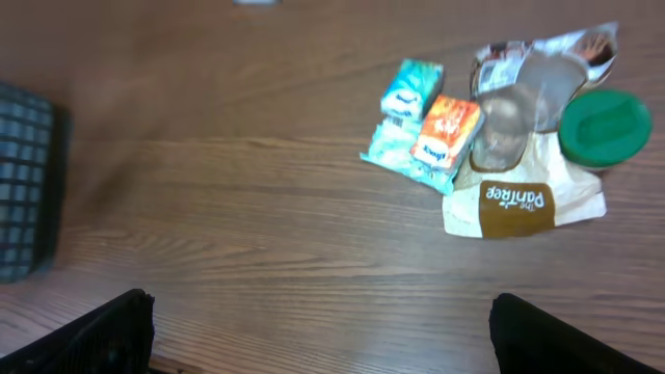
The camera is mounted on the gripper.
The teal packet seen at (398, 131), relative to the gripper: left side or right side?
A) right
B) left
A)
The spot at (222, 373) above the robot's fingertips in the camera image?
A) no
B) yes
A)
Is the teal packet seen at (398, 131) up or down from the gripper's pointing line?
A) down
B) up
A)
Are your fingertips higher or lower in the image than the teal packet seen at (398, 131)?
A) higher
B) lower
B)
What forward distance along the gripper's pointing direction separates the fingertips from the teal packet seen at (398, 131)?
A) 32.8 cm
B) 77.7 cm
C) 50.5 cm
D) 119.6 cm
A)
